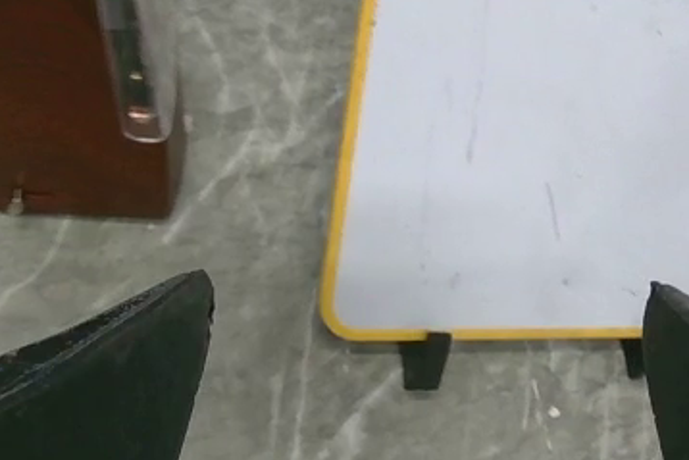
Which direction should the gripper move sideways to give the whiteboard at (x=580, y=110) a wide berth? Return JSON.
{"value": "left"}
Would a 33 centimetres advance of the gripper push its fingertips past the spot where they're even with the whiteboard at (x=580, y=110)? Return JSON.
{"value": true}
